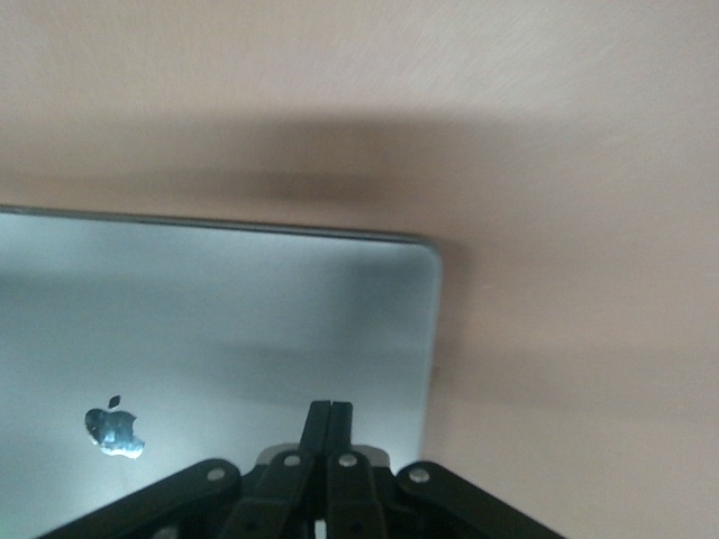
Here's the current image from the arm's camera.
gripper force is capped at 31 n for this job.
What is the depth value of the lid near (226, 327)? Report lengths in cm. 18.8
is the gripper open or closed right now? closed, fingertips together
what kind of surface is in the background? it's a plain, smooth beige or light tan surface.
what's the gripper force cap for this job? 31 n
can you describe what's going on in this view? a silver apple device with a shiny logo sits against a plain beige surface, partly cut off at the left. a black gripper with visible screws reaches in from the bottom, and soft shadows fall around the device.
